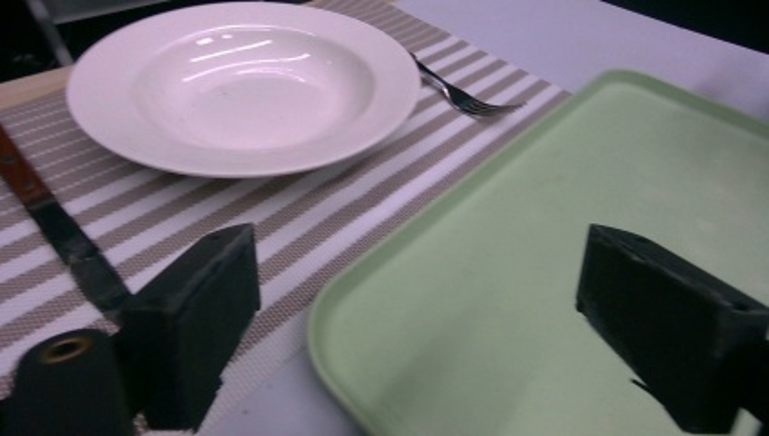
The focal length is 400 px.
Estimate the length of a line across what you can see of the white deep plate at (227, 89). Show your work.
Actual size ≈ 20.1 cm
Edges: (68, 89), (418, 89)
Size in the image = 418 − 68 = 350 px
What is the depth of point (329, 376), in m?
0.150
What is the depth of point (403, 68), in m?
0.273
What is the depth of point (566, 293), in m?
0.198
